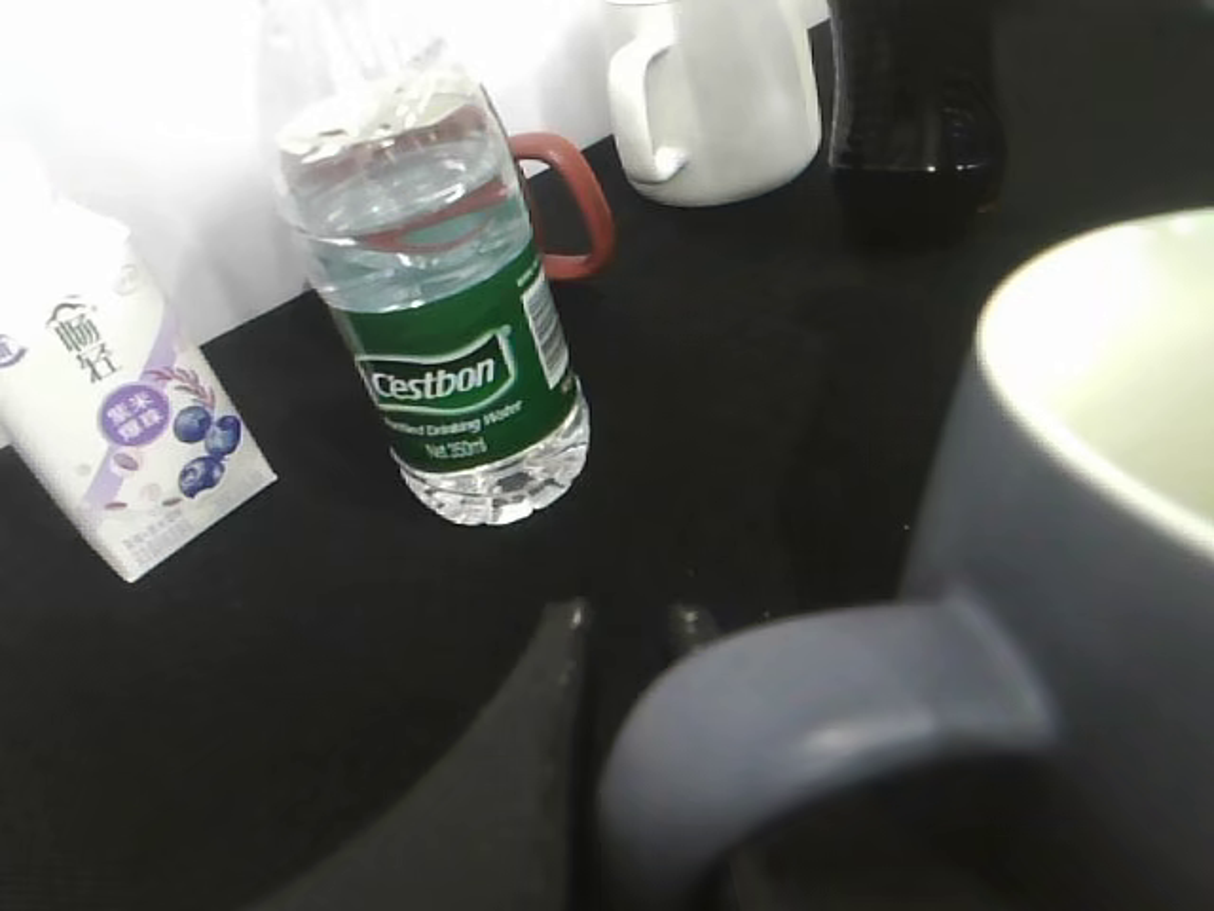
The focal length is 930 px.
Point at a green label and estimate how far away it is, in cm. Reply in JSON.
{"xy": [465, 371], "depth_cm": 23.8}
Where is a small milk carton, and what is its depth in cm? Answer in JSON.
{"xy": [116, 409], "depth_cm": 27.0}
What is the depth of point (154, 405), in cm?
27.7
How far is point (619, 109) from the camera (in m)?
0.368
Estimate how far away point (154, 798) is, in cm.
22.2
